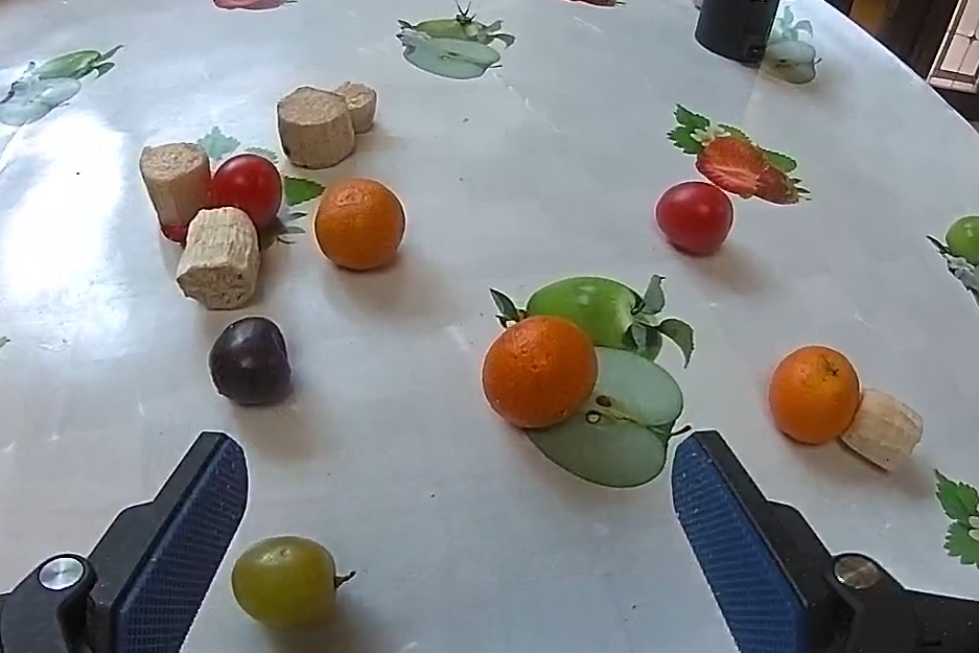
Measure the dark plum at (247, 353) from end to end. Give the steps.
True size ≈ 2.8 cm
Edge pixels: (240, 319), (258, 406)
Apparent size = √((258 − 240)² + (406 − 319)²) = 89 px
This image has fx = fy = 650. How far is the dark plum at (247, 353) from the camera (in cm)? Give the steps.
Distance = focal length × true size / apparent size = 650 × 2.8 / 89 = 20.4 cm
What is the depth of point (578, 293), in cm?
25.2
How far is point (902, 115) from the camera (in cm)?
36.4
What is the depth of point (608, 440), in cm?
20.4
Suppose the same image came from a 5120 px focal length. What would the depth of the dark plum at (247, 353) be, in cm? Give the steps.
Distance = focal length × true size / apparent size = 5120 × 2.8 / 89 = 161.1 cm
